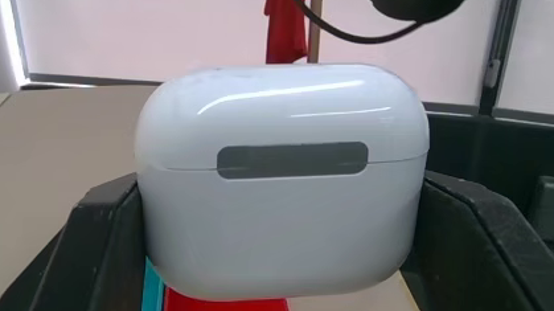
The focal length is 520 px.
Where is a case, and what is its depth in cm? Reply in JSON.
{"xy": [280, 172], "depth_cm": 8.5}
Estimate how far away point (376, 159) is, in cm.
8.5
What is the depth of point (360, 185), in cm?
8.6
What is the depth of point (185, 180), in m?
0.085
